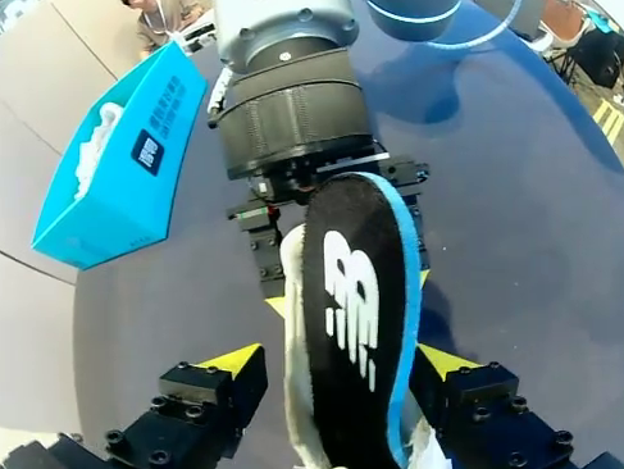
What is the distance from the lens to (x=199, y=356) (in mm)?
257

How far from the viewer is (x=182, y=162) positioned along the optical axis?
39.7cm

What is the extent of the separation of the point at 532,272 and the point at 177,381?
26.7 cm

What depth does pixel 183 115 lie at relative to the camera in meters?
0.407

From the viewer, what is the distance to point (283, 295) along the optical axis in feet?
0.600

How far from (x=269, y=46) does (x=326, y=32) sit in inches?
1.34

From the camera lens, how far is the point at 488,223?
0.214m

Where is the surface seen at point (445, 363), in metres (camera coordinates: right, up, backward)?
(0.047, -0.047, -0.082)

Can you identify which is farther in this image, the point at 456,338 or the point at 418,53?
the point at 418,53

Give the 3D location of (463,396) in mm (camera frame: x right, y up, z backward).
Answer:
(42, -47, -58)

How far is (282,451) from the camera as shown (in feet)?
0.633

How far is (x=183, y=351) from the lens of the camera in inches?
10.45

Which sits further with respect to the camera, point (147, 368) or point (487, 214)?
point (147, 368)

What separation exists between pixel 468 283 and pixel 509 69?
352 mm

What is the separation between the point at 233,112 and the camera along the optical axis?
10.1cm

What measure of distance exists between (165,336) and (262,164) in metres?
0.285

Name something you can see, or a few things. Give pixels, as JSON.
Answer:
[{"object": "insole", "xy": [350, 317]}]

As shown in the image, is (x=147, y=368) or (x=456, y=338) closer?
(x=456, y=338)
